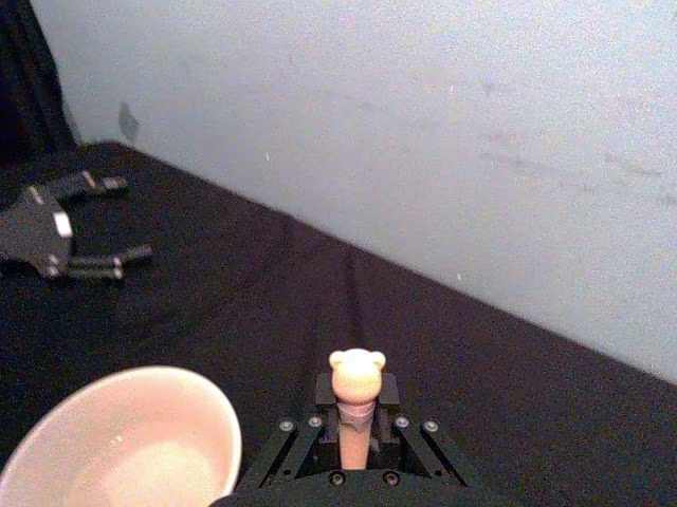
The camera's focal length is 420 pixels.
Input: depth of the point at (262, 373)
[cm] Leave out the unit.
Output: 37.3
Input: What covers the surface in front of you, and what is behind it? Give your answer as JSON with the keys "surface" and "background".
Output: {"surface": "dark cloth", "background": "pale wall with some scuff marks"}
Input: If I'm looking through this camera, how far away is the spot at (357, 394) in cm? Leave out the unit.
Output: 13.8
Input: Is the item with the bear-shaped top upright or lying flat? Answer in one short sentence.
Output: It appears upright in the view, with its bear-shaped top pointing up.
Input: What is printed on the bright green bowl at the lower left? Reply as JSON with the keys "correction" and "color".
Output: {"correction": "The bowl at the lower left is not bright green, and no print can be seen on it.", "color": "pale pinkish white"}
